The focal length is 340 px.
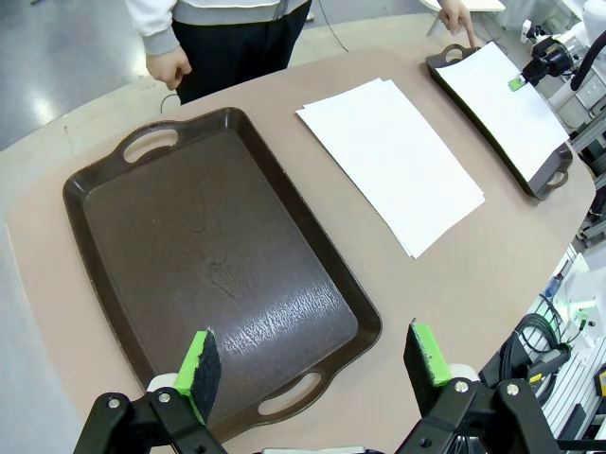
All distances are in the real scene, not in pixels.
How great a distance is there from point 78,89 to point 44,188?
1.487 meters

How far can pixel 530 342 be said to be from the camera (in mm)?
633

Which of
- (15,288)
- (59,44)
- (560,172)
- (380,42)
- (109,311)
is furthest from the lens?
(380,42)

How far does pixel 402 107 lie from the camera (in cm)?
59.5

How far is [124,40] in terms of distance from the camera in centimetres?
162.2

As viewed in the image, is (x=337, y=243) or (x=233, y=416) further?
(x=337, y=243)

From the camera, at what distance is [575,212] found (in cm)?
62.2

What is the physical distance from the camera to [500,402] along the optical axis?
0.081 metres

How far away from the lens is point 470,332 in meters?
0.459

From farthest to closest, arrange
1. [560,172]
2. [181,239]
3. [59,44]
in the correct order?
1. [59,44]
2. [560,172]
3. [181,239]

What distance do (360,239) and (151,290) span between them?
0.285 m

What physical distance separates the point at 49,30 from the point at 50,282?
7.542ft

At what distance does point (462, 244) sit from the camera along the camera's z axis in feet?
1.677

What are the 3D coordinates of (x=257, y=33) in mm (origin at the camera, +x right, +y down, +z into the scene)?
(-93, -414, 635)

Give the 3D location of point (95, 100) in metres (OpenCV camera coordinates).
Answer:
(-1.053, -0.664, 1.443)

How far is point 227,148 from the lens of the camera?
479mm

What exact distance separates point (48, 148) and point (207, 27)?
4.134 ft

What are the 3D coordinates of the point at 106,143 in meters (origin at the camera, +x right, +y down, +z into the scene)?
(-0.291, -0.131, 0.444)

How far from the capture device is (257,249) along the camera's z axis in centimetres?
43.4

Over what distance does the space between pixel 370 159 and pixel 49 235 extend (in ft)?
1.622

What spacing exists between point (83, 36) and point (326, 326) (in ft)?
7.386

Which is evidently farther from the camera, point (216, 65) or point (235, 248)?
point (216, 65)

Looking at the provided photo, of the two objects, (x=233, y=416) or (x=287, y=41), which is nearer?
(x=233, y=416)
